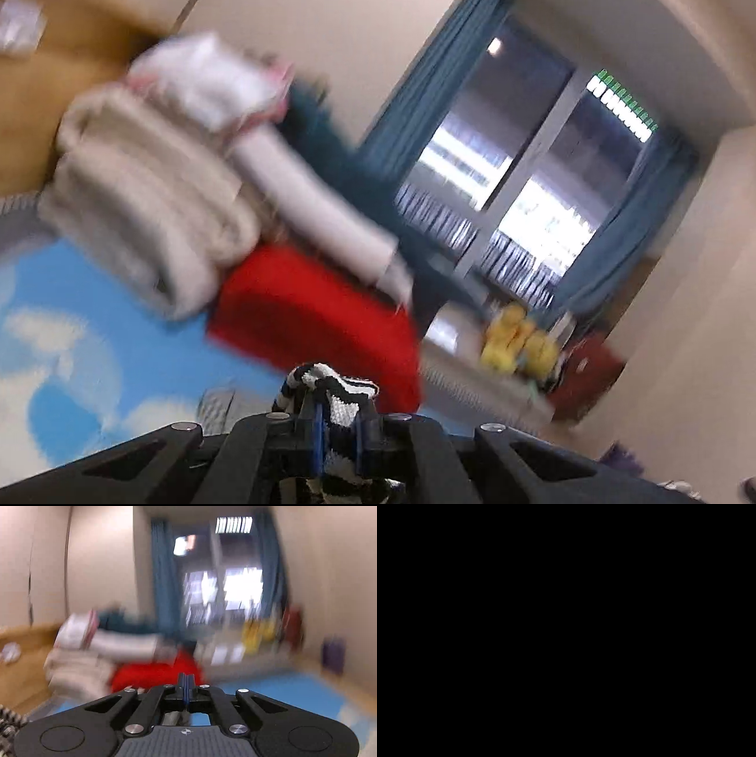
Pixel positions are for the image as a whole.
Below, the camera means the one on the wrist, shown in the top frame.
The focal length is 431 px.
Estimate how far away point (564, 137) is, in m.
2.14
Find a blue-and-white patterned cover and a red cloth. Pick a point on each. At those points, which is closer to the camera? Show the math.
Blue-and-white patterned cover: at (5, 327), depth ~ 59.3 cm
Red cloth: at (317, 321), depth ~ 93.4 cm
Depths: 59.3 < 93.4
Closer to the camera: blue-and-white patterned cover
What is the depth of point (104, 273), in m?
0.93
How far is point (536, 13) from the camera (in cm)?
183.4
